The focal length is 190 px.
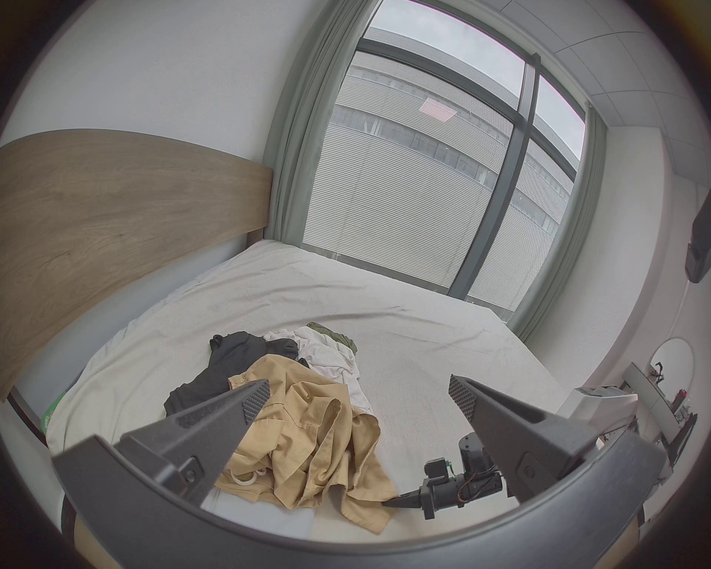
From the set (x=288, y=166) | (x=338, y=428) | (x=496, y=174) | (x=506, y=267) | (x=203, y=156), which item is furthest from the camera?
(x=506, y=267)

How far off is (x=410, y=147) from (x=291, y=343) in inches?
56.27

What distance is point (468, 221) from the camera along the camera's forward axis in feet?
4.504

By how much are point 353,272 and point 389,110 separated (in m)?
1.190

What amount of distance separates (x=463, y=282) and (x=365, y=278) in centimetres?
89.7

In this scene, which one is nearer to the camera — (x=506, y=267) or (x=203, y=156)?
(x=203, y=156)

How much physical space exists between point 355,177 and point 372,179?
118 mm

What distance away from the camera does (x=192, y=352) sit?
36.5cm

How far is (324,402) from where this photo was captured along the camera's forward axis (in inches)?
11.89

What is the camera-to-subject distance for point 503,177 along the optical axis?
46.11 inches

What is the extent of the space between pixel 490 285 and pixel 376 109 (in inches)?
65.51

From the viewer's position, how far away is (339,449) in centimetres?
26.8

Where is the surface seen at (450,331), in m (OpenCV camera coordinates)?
(0.489, 0.240, 0.902)

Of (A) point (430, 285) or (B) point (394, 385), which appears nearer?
(B) point (394, 385)

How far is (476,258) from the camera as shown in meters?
1.380

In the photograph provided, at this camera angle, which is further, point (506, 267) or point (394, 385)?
point (506, 267)

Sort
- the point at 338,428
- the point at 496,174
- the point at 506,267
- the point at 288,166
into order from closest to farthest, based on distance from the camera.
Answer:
1. the point at 338,428
2. the point at 288,166
3. the point at 496,174
4. the point at 506,267

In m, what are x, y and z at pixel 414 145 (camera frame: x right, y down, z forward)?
(0.422, -0.992, 1.149)

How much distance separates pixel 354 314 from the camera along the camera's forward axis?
77.7cm

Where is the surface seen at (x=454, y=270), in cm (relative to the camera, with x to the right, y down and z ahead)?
(85.9, -11.8, 153.5)

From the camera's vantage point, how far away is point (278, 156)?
3.349ft

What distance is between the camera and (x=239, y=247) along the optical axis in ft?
3.472

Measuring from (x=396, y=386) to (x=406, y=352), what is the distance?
6.78 inches
